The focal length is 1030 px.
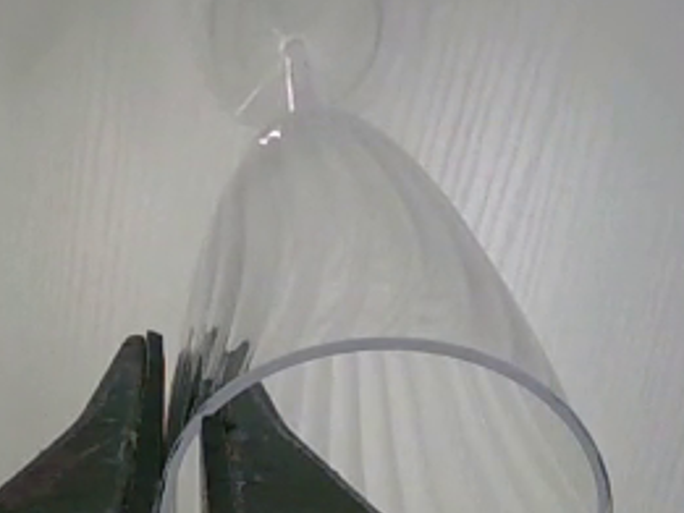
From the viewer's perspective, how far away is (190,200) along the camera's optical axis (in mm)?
329

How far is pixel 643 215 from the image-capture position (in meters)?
0.340

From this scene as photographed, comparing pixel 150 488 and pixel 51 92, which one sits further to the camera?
pixel 51 92

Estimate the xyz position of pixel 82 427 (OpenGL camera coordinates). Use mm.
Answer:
(-27, -18, -104)

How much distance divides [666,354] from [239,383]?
26.4 centimetres

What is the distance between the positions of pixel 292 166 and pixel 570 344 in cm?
11.0

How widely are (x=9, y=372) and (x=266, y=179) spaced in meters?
0.112

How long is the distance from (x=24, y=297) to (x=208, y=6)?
11.4 cm

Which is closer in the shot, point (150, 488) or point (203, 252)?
point (150, 488)

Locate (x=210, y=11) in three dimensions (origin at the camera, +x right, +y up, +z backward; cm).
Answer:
(-4.0, 7.5, -31.1)

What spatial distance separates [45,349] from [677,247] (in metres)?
0.210

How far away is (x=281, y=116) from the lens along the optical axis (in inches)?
12.68

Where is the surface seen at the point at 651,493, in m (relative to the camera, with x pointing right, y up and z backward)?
(0.105, -0.081, -0.371)

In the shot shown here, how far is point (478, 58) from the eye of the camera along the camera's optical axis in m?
0.321

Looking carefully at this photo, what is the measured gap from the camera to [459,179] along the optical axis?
1.089 feet

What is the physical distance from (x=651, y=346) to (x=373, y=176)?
10.9 cm

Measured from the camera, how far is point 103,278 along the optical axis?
335 mm

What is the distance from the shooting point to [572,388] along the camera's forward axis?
35.7 centimetres

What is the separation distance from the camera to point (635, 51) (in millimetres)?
323

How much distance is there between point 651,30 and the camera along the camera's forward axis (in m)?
0.321
